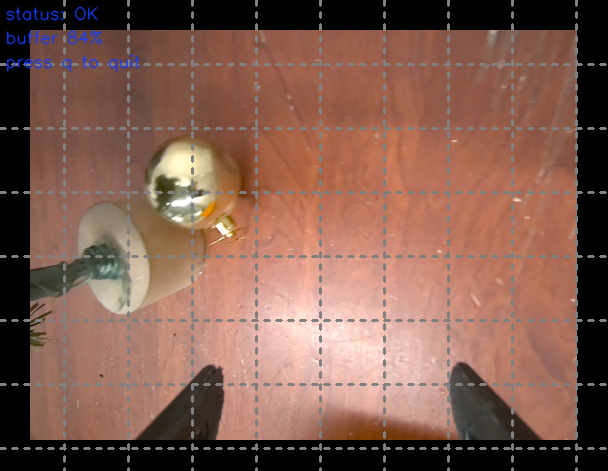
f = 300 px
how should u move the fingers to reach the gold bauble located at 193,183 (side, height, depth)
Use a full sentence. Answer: Expressed in the hand's own frame, the displacement to the gold bauble located at 193,183 is 0.085 m left, 0.025 m up and 0.099 m forward.
